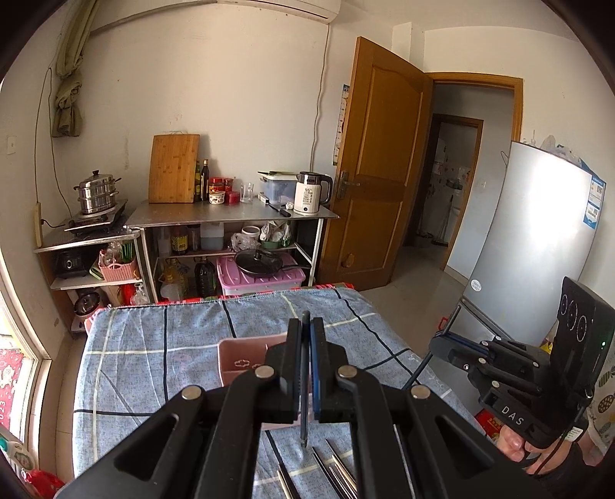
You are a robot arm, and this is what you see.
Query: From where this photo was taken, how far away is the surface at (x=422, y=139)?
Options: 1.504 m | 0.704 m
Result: 1.504 m
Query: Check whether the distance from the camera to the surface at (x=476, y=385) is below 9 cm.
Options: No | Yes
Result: No
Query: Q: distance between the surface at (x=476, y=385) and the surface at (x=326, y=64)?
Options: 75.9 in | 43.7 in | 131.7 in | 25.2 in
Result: 75.9 in
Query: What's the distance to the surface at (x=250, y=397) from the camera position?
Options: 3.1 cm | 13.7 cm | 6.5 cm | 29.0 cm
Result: 6.5 cm
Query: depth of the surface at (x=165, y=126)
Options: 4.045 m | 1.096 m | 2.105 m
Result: 1.096 m
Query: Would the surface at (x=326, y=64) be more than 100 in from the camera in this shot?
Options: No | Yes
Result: No
